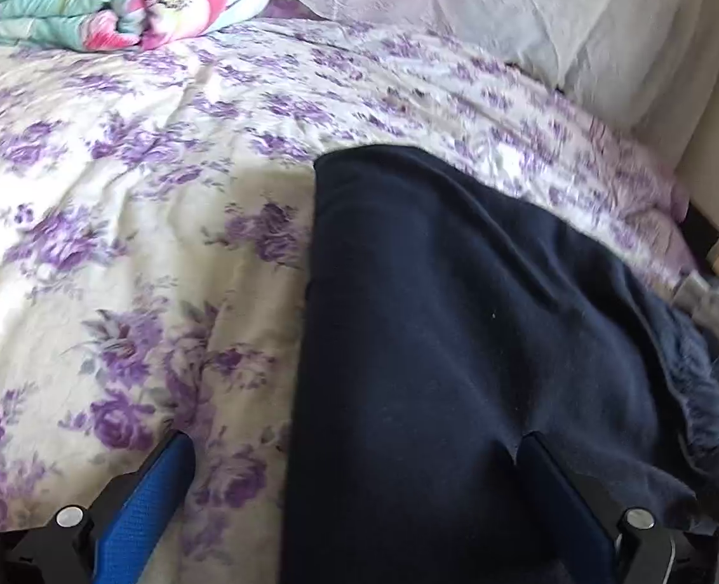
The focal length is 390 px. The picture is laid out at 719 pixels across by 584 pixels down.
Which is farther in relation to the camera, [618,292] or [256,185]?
[256,185]

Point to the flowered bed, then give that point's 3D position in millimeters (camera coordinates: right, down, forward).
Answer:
(39,197), at (-143, -47, 129)

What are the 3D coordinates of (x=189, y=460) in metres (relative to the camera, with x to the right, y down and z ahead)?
(-0.044, 0.043, 0.087)

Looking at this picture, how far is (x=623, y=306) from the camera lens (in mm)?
160

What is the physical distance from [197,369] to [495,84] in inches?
26.71

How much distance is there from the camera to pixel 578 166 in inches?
24.90

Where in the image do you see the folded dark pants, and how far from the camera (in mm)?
(453, 388), 110 mm

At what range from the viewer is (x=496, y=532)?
0.084 meters

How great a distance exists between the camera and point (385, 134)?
353 millimetres

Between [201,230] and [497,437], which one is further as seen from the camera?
[201,230]

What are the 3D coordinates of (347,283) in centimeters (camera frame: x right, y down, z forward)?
(-0.4, -0.3, 12.5)

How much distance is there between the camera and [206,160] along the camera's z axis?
203 millimetres

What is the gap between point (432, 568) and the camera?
7.4 cm

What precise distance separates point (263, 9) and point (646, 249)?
0.809 meters

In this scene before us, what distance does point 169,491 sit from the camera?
0.078 m

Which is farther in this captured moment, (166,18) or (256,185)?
(166,18)

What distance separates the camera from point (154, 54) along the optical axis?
283mm

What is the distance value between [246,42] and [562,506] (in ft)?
1.958

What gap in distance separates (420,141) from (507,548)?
14.75 inches
